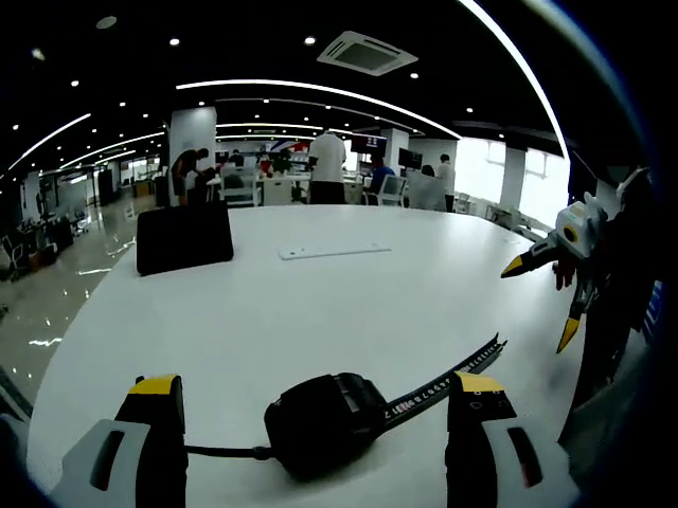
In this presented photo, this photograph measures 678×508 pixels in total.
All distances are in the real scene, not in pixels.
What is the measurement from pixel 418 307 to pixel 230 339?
285 mm

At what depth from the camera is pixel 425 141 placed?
588.8cm

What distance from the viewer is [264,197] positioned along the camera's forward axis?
3.39 m

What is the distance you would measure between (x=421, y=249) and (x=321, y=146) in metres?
2.53

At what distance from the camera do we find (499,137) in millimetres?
3588

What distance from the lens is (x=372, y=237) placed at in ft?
2.07

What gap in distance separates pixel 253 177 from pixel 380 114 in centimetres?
384.6

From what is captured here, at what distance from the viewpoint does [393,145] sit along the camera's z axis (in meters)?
5.59

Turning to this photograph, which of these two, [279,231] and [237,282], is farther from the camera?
[279,231]

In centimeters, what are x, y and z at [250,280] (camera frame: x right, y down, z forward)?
(-13.5, 2.5, 37.9)

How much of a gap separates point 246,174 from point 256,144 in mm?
3466

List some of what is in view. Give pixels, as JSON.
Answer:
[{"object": "case", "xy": [323, 422]}]

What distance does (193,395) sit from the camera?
171 millimetres

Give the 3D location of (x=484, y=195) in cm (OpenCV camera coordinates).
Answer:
(395.0, -179.1, 440.6)

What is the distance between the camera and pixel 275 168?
367.9 centimetres

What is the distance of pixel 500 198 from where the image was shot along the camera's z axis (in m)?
3.99

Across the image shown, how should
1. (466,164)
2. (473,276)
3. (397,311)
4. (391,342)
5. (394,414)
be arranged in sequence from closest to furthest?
(394,414)
(391,342)
(397,311)
(473,276)
(466,164)

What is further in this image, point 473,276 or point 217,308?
point 473,276
